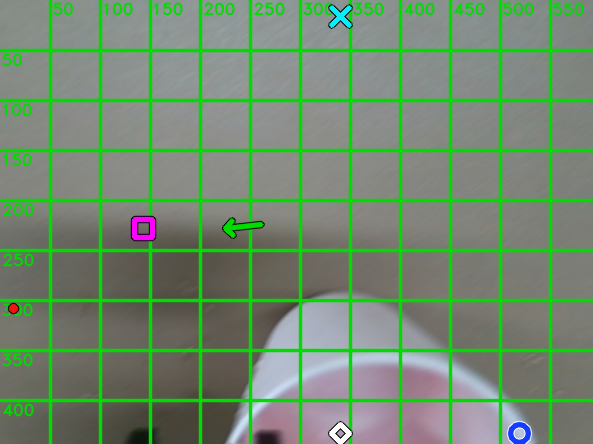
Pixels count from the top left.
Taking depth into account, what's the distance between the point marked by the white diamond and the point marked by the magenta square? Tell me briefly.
About 10.3 centimeters apart.
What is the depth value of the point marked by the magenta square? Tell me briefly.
It's about 19.5 centimeters away.
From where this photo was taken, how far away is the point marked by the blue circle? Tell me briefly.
13.8 centimeters.
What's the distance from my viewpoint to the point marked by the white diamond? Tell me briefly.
About 20.1 centimeters.
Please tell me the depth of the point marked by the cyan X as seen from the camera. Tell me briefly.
Somewhere near 19.3 centimeters.
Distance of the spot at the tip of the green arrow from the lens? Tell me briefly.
I'd say 19.8 centimeters.
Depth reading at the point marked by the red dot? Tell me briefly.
It's about 19.3 centimeters away.
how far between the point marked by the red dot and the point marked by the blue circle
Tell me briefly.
Somewhere around 16.9 centimeters.
